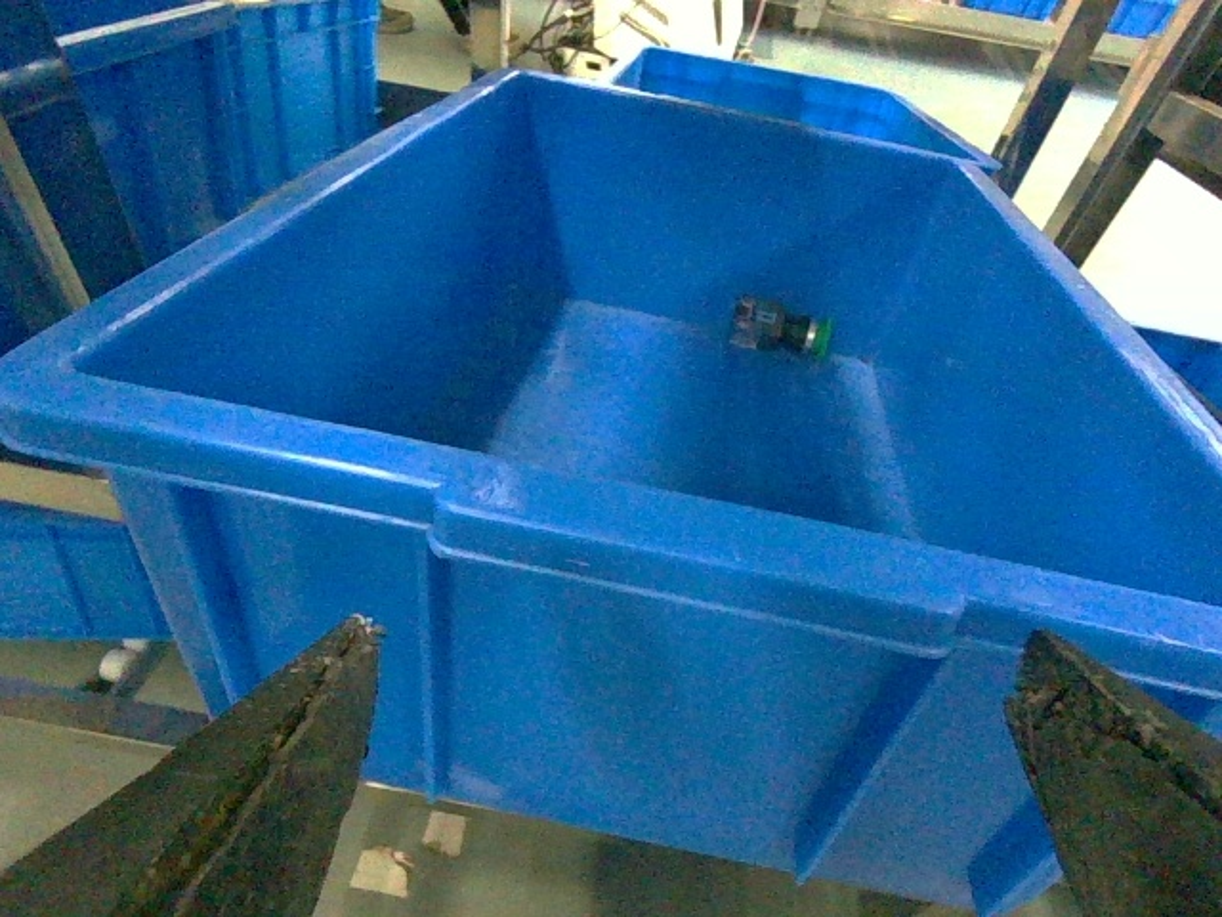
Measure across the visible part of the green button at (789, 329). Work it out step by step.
Physical span: about 7.8 cm
Opposite edges: (732, 319), (830, 336)
Apparent span = sqrt((830 - 732)^2 + (336 - 319)^2) = 99 px
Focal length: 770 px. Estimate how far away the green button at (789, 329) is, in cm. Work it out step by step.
Depth = focal length * physical span / apparent span = 770 * 7.8 / 99 = 60.7 cm
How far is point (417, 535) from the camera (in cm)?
18.6
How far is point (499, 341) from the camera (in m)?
0.579
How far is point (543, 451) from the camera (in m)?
0.486
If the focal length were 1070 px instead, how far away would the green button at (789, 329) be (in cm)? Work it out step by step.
Depth = focal length * physical span / apparent span = 1070 * 7.8 / 99 = 84.3 cm
